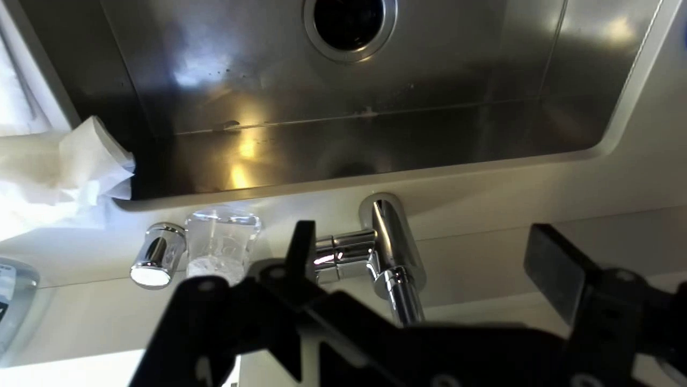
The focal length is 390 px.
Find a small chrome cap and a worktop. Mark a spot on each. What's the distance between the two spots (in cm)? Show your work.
Small chrome cap: at (159, 257), depth ≈ 40.8 cm
Worktop: at (638, 177), depth ≈ 49.5 cm
Difference in the image plane ≈ 56.7 cm
Depth difference = 49.5 − 40.8 = 8.7 cm
Distance = √(difference in the image plane² + depth difference²) = √(56.7² + 8.7²) = 57.4 cm
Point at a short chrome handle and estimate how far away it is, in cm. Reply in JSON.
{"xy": [351, 249], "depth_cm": 39.7}
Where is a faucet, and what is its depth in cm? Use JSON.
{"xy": [394, 247], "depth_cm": 39.3}
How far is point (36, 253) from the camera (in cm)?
43.6
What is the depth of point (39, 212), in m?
0.35
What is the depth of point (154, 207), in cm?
42.9
